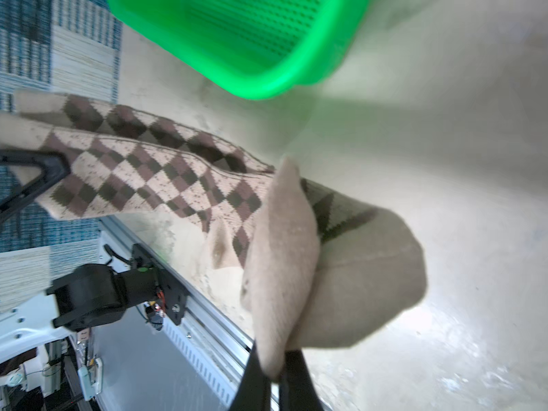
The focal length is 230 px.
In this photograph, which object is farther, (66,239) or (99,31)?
(66,239)

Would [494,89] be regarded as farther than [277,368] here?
Yes

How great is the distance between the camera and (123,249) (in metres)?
0.564

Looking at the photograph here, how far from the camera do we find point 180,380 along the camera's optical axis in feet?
1.437

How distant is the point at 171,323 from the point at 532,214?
519mm

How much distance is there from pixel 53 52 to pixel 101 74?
0.086 m

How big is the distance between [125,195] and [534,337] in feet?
1.086

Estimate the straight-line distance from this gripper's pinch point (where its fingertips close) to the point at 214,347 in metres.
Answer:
0.343

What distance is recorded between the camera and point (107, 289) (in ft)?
1.235

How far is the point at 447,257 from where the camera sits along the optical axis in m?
0.190

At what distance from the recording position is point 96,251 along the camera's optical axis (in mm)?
669

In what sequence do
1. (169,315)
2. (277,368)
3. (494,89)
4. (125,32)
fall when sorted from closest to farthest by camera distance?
1. (277,368)
2. (494,89)
3. (169,315)
4. (125,32)

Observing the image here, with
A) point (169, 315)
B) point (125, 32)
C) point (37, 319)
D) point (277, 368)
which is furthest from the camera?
point (125, 32)

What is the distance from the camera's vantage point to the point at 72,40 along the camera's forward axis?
1.629 ft

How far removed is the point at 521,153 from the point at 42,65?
760mm

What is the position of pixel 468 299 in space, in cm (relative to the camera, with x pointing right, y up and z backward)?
(15.5, -7.0, -18.4)

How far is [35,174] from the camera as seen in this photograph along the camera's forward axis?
0.169 m

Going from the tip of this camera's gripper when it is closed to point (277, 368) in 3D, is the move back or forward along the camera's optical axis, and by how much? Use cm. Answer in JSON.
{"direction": "back", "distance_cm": 2.8}

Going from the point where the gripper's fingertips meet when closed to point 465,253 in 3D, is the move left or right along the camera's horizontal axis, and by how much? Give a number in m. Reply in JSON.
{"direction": "right", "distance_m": 0.151}

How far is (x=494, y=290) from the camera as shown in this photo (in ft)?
0.572

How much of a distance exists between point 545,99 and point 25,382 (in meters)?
1.625

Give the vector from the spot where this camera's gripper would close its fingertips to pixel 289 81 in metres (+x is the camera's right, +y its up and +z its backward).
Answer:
(0.010, 0.130, -0.063)

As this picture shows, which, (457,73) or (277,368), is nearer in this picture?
(277,368)

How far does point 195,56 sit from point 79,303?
37.4cm

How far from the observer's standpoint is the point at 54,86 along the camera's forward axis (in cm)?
49.9

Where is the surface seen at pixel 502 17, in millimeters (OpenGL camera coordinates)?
(161, 124, -161)

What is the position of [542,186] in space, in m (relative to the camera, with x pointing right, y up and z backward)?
(0.183, 0.012, -0.156)
